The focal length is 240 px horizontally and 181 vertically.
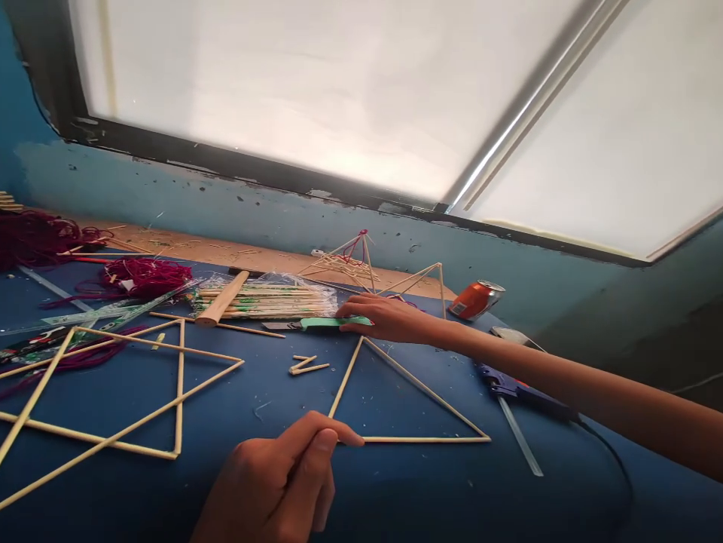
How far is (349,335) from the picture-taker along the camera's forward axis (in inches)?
15.23

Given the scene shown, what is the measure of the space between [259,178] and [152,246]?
0.341m

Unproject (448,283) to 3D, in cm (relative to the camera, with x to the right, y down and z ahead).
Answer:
(31.7, 5.9, 100.0)

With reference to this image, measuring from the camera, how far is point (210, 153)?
0.507 meters

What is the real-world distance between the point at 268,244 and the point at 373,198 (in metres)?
0.355

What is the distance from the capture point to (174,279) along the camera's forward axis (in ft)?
0.994

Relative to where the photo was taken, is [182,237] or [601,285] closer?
[182,237]

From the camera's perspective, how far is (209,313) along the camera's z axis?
0.244 meters

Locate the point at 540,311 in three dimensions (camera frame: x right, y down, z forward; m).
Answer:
(0.804, 0.246, 1.318)

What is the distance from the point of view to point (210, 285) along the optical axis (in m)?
0.361

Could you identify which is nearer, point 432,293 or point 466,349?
point 466,349

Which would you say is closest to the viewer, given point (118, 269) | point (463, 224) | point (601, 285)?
point (118, 269)

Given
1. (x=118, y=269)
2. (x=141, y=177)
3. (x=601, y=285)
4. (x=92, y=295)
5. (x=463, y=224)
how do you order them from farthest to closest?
(x=601, y=285), (x=463, y=224), (x=141, y=177), (x=118, y=269), (x=92, y=295)

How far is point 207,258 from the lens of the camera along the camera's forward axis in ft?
1.579

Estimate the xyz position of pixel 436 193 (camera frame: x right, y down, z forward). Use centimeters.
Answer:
(20.4, -29.3, 74.6)

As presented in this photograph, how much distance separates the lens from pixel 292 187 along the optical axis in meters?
0.616

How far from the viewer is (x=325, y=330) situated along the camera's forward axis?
1.226 feet

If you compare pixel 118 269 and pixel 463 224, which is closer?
pixel 118 269

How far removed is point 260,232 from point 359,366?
55.2 cm

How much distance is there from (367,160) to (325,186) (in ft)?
0.432

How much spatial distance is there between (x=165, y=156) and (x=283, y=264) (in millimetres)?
441

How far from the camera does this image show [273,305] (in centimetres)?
36.9

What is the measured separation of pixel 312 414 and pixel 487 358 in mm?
219
